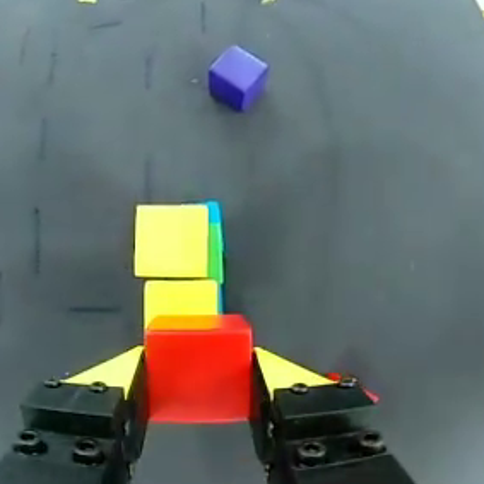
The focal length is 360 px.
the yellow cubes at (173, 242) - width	3.0 centimeters
